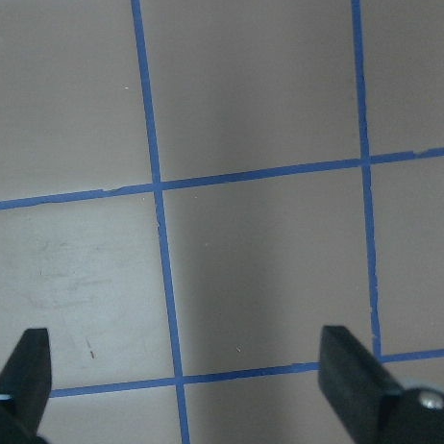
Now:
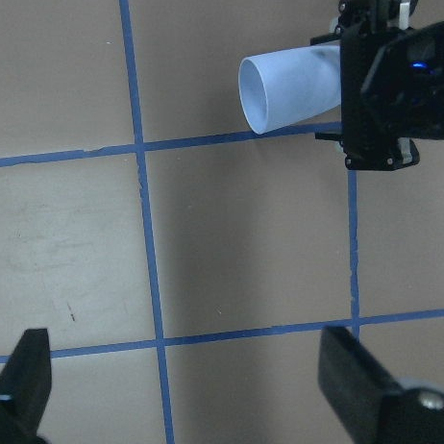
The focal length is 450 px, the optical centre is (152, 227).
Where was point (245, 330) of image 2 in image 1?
[265, 367]
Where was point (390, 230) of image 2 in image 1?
[410, 266]
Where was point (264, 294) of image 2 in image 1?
[284, 331]
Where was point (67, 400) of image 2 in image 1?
[86, 438]
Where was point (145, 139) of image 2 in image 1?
[163, 179]
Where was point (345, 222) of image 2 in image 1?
[364, 258]
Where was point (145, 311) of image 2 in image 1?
[164, 349]
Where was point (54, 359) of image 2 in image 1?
[73, 397]
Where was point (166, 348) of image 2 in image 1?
[185, 386]
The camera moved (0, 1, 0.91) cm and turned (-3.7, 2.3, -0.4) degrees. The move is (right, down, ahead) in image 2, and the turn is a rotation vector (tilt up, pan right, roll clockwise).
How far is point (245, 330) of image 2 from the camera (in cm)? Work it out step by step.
In image 1: (265, 367)
Lens distortion: small
With the camera's turn undone = (265, 367) rotated by (3.7, -2.3, 0.4) degrees = (243, 335)
Parallax in y = 335 - 330 = 5 px, too small to triangulate
Depth ≈ 55.4 cm
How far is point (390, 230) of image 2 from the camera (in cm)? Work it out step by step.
In image 1: (410, 266)
Lens distortion: small
With the camera's turn undone = (410, 266) rotated by (3.7, -2.3, 0.4) degrees = (385, 238)
Parallax in y = 238 - 230 = 8 px, too small to triangulate
Depth ≈ 53.4 cm
